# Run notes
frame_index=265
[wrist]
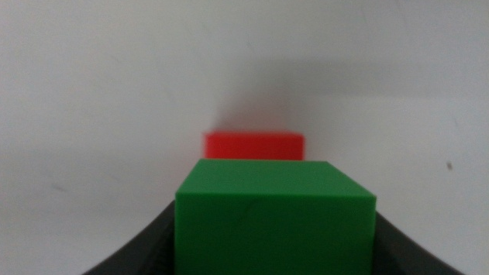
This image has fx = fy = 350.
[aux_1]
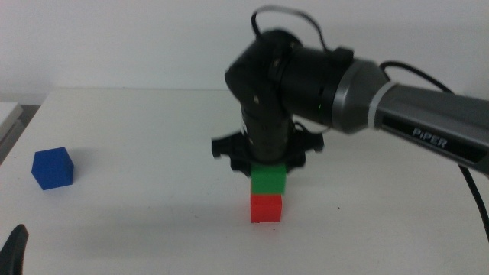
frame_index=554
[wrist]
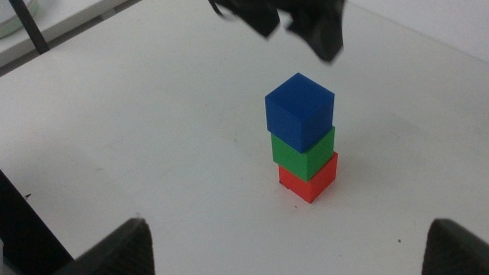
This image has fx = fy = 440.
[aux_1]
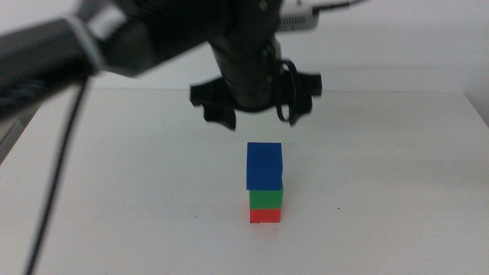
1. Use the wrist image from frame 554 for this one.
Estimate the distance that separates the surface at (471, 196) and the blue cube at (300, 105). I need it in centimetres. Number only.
25
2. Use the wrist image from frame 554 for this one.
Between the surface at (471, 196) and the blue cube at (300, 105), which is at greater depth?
surface at (471, 196)
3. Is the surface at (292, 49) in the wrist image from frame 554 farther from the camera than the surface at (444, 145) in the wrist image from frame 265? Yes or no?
Yes
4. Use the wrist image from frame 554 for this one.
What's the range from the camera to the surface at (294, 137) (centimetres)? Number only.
45
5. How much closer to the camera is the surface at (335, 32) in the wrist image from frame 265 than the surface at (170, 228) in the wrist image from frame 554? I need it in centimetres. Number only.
30
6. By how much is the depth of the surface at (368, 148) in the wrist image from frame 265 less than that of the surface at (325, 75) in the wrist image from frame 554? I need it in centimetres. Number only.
46
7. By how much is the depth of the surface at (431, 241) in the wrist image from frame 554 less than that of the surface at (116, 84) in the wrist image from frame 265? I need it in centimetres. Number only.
10
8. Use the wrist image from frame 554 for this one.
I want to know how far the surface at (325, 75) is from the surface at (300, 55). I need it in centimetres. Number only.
6
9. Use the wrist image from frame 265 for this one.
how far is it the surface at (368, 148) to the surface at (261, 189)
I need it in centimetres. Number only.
15
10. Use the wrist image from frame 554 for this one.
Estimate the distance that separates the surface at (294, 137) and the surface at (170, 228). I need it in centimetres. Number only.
19
